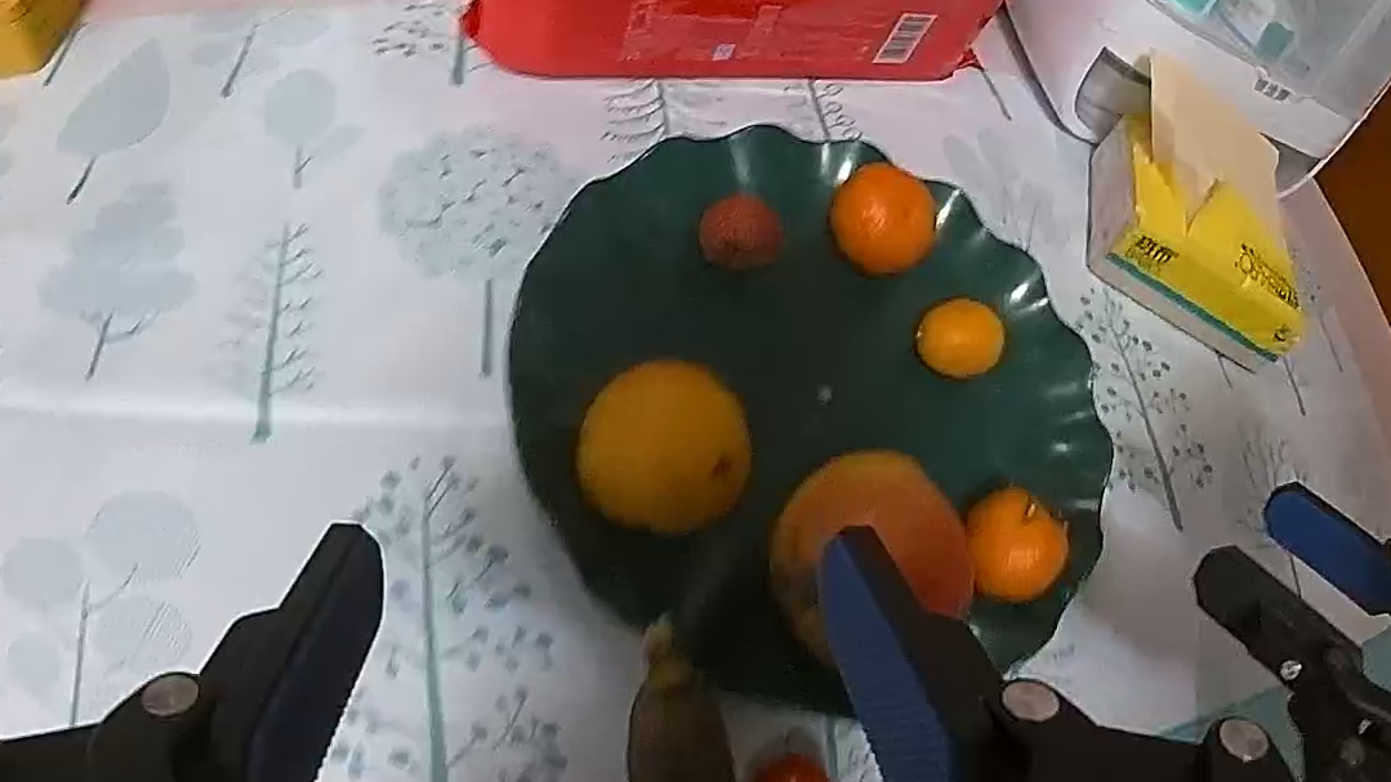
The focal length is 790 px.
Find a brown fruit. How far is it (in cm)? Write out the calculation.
Position in the image: (741, 229)
Edge pixels: (698, 231), (781, 231)
Apparent size = 781 - 698 = 83 px
Real size ≈ 3.3 cm
Depth = focal length · real size / apparent size = 790 · 3.3 / 83 = 31.4 cm
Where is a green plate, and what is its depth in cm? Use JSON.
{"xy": [828, 375], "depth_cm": 29.5}
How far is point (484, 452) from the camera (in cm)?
27.0
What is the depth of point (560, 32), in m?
0.338
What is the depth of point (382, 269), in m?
0.303
